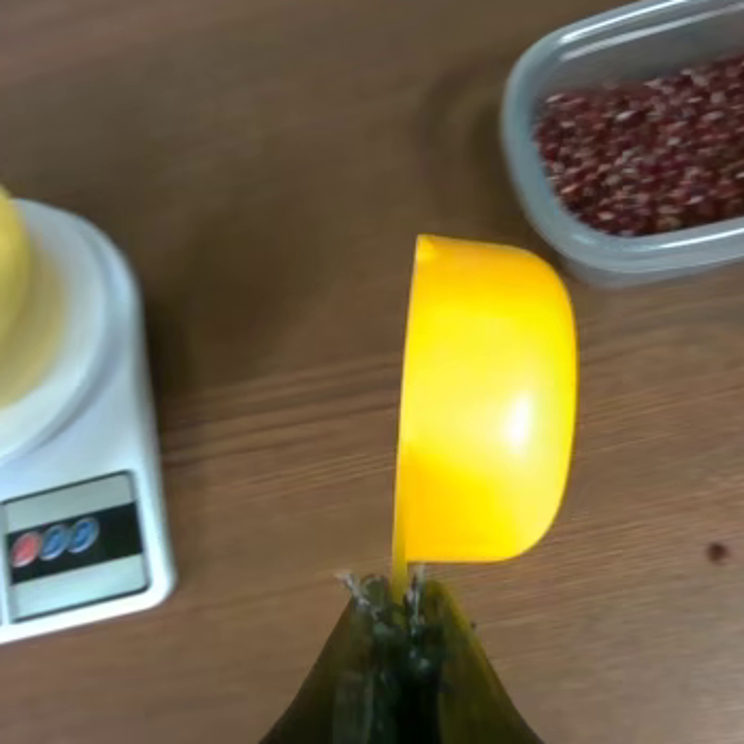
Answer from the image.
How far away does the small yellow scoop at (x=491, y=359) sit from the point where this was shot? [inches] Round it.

4 inches.

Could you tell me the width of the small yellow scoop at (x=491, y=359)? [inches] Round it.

1 inch.

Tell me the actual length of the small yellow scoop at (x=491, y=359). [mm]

46 millimetres.

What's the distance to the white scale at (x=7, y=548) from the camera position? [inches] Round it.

13 inches.

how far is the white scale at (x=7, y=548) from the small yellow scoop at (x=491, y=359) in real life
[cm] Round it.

31 centimetres.

